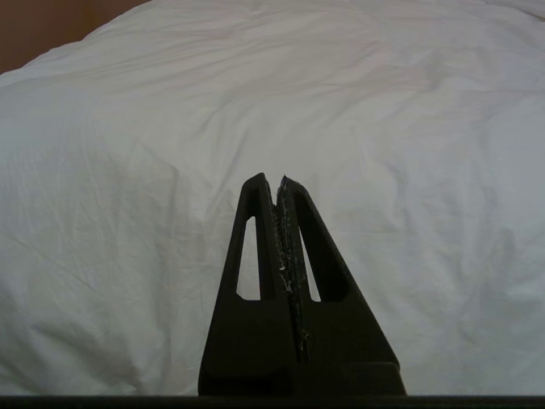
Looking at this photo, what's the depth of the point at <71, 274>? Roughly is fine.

I'd say 0.39m.

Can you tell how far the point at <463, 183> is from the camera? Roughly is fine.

It's about 0.40m away.

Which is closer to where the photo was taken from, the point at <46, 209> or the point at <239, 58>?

Pretty sure it's the point at <46, 209>.

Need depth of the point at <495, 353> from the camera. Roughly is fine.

The point at <495, 353> sits about 0.41m away.

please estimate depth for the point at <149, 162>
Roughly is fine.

0.39m.

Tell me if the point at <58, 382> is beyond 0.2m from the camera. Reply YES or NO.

YES

